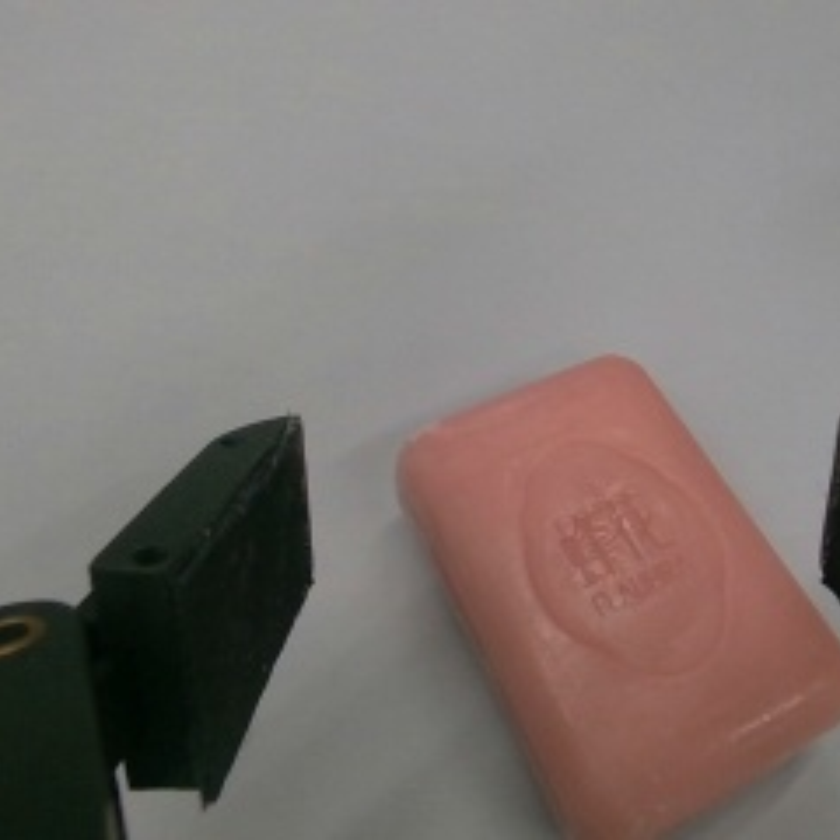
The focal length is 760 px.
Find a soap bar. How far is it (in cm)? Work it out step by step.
Position in the image: (670, 666)
Edges: (526, 386), (731, 796)
Span in pixels = √((731 − 526)² + (796 − 386)²) = 458 px
True span ≈ 7.5 cm
Distance from the camera = focal length × true span / span in pixels = 760 × 7.5 / 458 = 12.4 cm
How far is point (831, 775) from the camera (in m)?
0.133
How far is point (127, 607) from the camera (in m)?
0.066
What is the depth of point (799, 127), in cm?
22.7
